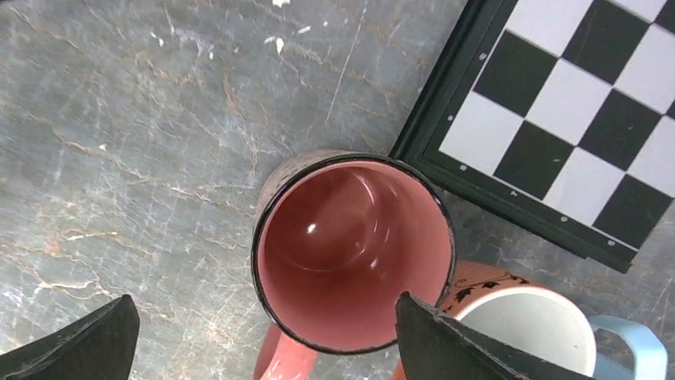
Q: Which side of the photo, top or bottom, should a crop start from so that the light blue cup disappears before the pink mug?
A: Bottom
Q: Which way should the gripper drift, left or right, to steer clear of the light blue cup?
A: Left
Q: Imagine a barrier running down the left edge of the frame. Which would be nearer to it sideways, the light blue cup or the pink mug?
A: The pink mug
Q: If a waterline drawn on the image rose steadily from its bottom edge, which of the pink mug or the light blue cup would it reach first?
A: The light blue cup
